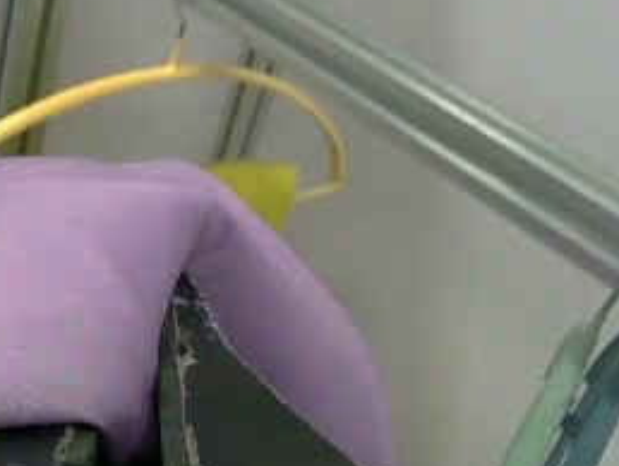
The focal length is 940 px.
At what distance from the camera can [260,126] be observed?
0.946 meters

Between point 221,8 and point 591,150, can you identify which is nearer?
point 221,8

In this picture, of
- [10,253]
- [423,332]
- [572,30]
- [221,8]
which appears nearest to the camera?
[10,253]

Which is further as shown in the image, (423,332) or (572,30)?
(423,332)

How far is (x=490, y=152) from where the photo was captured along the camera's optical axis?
0.432 m

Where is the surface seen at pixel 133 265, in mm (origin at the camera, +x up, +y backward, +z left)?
(-4, -118, 22)

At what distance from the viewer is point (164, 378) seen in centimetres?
9.9

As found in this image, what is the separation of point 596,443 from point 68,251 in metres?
0.351

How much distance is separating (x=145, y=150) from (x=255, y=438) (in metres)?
0.852

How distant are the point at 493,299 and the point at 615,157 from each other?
160mm

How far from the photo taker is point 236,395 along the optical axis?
0.095 m

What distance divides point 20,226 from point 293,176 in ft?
1.893

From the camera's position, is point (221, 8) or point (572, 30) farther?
point (572, 30)

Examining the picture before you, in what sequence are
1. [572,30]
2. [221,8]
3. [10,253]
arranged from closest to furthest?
1. [10,253]
2. [221,8]
3. [572,30]

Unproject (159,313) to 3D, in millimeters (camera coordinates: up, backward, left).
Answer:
(-10, -116, 19)

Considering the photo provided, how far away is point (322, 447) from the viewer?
0.275 feet

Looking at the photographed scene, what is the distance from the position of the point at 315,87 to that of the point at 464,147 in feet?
0.317

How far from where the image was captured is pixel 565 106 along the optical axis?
716 mm

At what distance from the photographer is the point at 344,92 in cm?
48.5

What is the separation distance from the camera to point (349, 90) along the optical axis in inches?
19.11

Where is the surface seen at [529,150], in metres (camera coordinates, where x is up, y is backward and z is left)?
(0.037, -0.425, -0.093)

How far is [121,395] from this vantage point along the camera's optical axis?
0.092 meters
